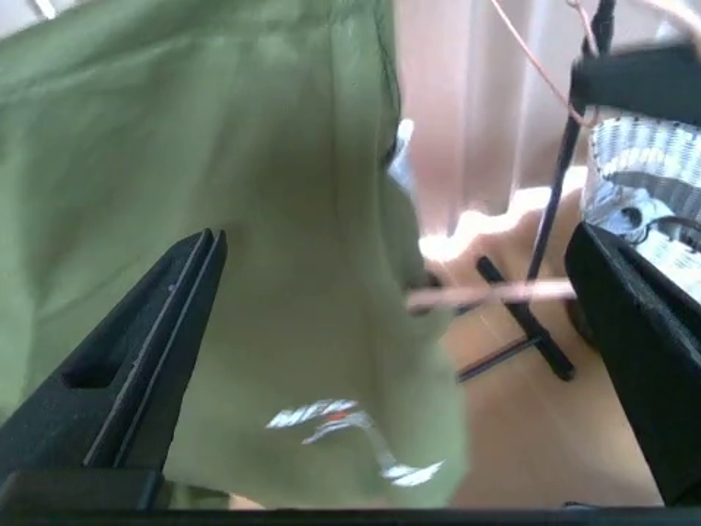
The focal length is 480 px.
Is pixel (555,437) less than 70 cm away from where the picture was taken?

nope

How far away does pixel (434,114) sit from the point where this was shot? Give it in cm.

Roughly 98.9 cm.

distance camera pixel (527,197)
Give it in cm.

I'd estimate 137.3 cm.

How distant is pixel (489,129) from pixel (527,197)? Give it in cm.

My estimate is 35.9 cm.

